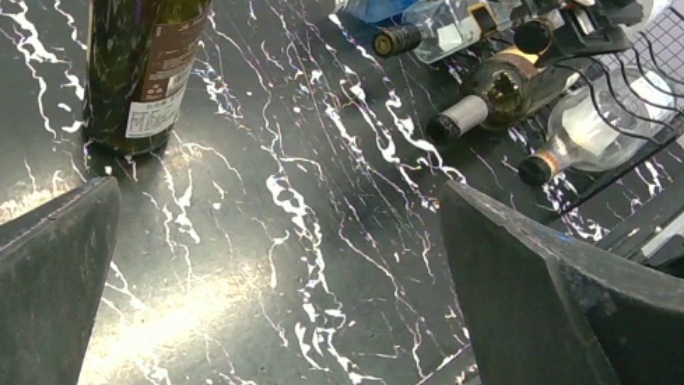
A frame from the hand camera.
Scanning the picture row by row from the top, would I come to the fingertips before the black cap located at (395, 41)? No.
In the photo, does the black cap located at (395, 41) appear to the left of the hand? No.
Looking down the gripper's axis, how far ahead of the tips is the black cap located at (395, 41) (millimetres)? 323
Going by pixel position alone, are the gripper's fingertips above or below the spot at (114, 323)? Above.
